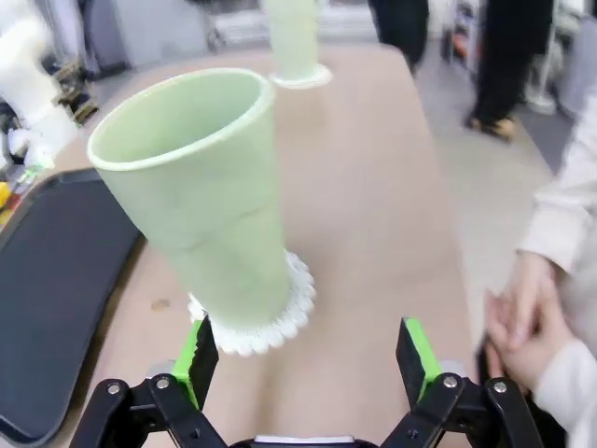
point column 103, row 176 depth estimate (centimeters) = 12
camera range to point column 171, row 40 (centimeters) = 348
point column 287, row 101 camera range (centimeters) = 46
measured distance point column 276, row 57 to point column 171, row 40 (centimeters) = 397
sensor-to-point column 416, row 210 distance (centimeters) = 30
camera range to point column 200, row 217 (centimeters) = 13
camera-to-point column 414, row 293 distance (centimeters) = 24
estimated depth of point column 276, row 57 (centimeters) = 49
